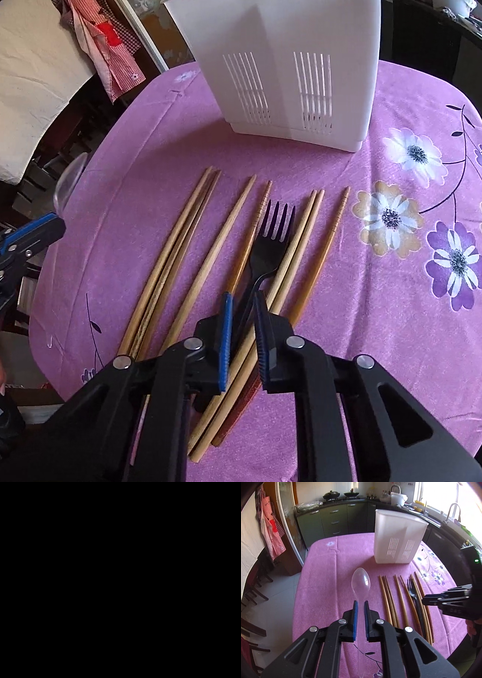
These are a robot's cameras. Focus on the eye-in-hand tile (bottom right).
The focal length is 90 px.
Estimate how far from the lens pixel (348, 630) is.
approx. 2.8 inches
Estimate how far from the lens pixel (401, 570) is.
approx. 10.8 inches
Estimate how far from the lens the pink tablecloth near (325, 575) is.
approx. 10.3 inches
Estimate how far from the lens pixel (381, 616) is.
approx. 7.6 inches
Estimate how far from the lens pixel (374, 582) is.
approx. 9.7 inches
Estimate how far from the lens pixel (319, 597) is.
approx. 8.6 inches
